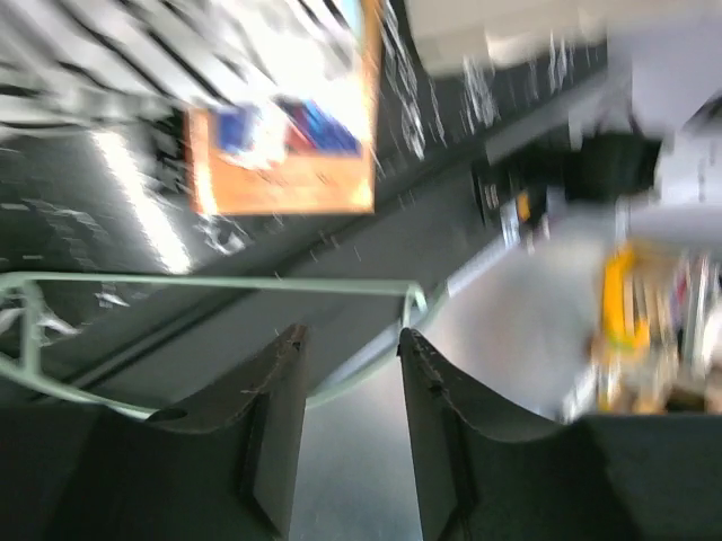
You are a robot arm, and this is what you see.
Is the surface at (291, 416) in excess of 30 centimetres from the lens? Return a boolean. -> false
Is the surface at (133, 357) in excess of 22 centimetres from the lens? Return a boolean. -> true
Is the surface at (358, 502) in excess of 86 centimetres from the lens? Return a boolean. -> false
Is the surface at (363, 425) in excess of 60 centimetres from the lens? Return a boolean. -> false
